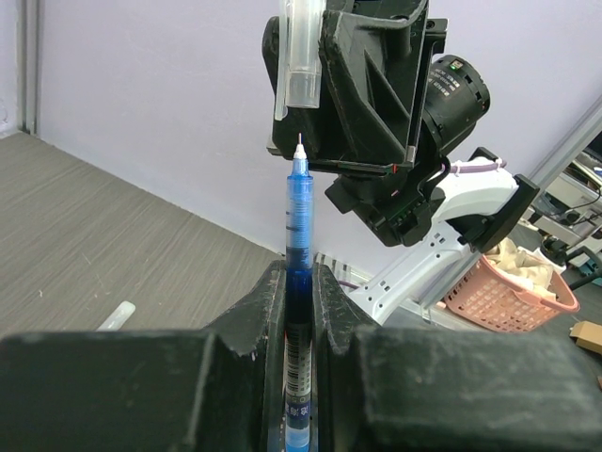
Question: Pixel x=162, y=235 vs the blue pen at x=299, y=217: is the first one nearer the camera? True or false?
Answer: false

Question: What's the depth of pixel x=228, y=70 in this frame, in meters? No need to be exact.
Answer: 0.71 m

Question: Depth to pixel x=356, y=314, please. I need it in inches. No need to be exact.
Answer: 4 in

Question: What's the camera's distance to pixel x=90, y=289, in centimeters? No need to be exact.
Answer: 58 cm

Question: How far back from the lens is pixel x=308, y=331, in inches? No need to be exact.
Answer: 5 in

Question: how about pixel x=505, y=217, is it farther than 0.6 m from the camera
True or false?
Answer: false

